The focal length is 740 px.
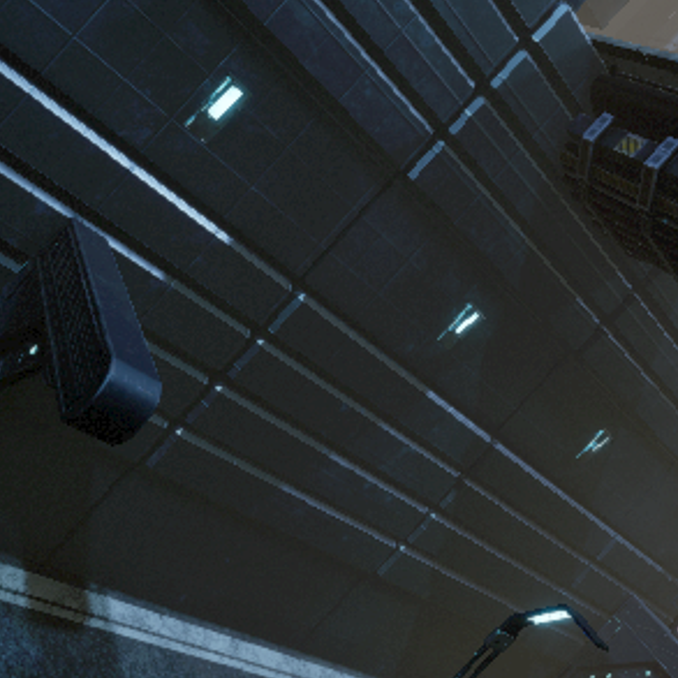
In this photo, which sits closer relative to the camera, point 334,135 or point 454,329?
point 334,135

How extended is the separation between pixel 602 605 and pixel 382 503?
9176 mm

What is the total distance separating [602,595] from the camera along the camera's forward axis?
19996 mm

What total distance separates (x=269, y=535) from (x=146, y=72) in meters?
8.56

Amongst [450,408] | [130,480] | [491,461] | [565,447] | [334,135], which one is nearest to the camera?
[334,135]

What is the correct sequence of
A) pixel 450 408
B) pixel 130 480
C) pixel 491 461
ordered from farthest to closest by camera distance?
pixel 491 461, pixel 450 408, pixel 130 480

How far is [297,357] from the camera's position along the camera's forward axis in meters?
12.2

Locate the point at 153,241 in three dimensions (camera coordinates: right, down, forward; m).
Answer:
(-2.46, -1.35, 9.90)

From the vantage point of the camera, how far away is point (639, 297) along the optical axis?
48.5 ft

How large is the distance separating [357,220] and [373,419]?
3.82m

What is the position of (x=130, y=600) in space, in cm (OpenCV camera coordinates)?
(-349, 431, 1331)

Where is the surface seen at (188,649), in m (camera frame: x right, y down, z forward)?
(-2.52, 5.16, 13.48)

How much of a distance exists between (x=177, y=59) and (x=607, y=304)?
9.49 m

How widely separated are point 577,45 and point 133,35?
672cm

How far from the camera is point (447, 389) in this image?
14020 mm

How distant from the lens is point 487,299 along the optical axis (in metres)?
13.3

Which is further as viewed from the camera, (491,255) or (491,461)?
(491,461)

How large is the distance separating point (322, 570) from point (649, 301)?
27.8 ft

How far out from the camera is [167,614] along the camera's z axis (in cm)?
1379

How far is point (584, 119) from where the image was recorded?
11.5 meters

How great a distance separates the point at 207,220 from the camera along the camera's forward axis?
33.2 feet

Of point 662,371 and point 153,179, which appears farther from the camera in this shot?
point 662,371

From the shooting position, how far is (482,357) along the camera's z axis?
14.0m
